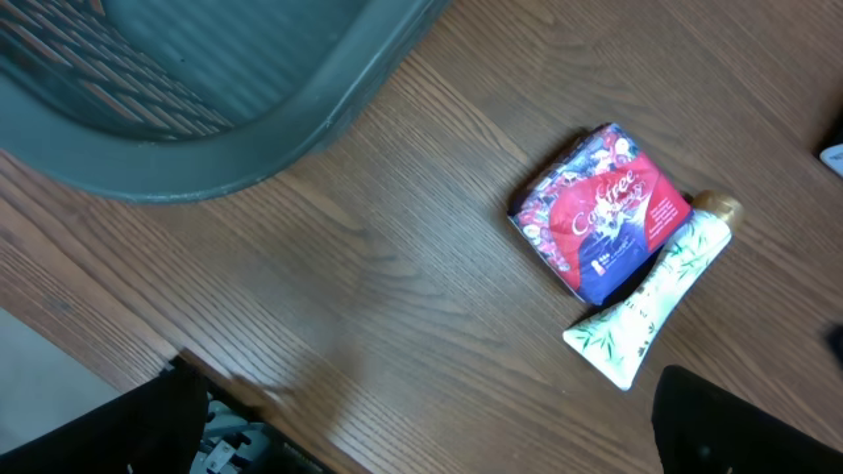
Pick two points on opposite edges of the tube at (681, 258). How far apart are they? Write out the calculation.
Physical size ≈ 21.9 cm
Edges: (593, 363), (734, 198)
Size in the image = sqrt((734 - 593)^2 + (363 - 198)^2) = 217 px
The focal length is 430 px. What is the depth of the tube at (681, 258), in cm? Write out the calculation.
Depth = focal length * physical size / size in the image = 430 * 21.9 / 217 = 43.4 cm
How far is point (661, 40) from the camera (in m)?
0.440
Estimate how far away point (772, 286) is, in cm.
46.8
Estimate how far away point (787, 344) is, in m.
0.474
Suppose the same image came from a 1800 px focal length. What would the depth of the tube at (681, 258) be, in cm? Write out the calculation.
Depth = focal length * physical size / size in the image = 1800 * 21.9 / 217 = 181.7 cm
